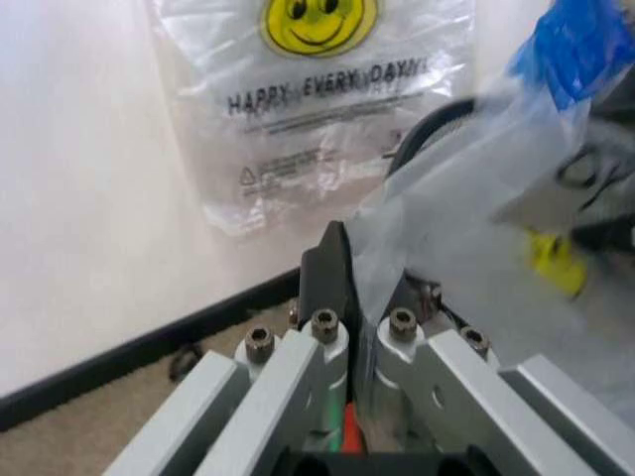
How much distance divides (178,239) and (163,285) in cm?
6.7

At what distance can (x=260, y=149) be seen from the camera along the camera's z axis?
370 mm

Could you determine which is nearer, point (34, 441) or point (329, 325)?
point (329, 325)

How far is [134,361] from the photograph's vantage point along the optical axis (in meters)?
0.52

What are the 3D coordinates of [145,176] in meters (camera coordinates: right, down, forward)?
(-0.212, -0.058, 0.398)

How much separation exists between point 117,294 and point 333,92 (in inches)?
14.51

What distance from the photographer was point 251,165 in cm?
37.2

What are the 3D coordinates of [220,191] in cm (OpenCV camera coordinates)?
(-10.9, -4.0, 36.9)

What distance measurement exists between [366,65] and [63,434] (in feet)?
1.92

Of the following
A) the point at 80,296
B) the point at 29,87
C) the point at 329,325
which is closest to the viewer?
the point at 329,325

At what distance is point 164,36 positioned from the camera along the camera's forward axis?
0.30 metres

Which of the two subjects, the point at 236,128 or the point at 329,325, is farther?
the point at 236,128

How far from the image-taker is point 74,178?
36.7 cm

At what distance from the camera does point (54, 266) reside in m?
0.40

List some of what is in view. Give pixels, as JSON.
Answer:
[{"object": "garbage bag", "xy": [466, 208]}]

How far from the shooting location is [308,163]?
1.291 ft

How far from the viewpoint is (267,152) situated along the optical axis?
1.225 feet

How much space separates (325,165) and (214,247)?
0.20 metres
